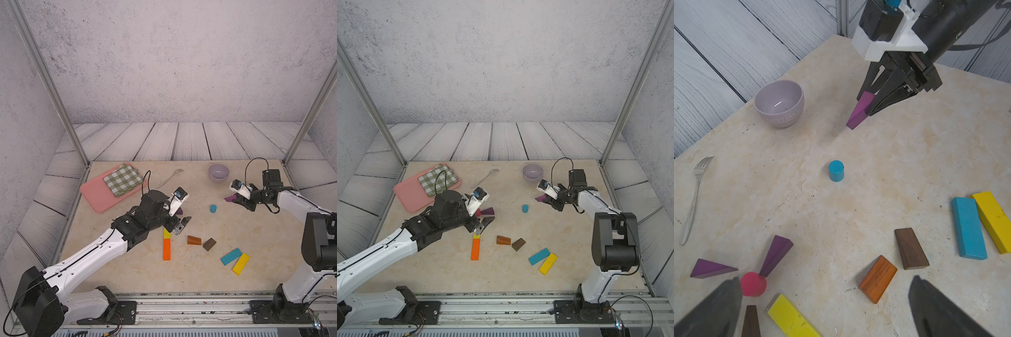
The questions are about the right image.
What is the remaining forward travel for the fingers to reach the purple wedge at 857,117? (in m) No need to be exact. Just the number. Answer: 0.26
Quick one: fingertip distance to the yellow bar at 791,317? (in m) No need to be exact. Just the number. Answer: 0.21
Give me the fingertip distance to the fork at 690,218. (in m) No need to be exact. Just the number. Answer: 0.36
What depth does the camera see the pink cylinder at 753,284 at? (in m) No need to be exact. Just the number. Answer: 0.27
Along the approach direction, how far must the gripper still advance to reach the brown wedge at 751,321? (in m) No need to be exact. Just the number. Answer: 0.08
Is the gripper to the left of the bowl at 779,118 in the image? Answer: no
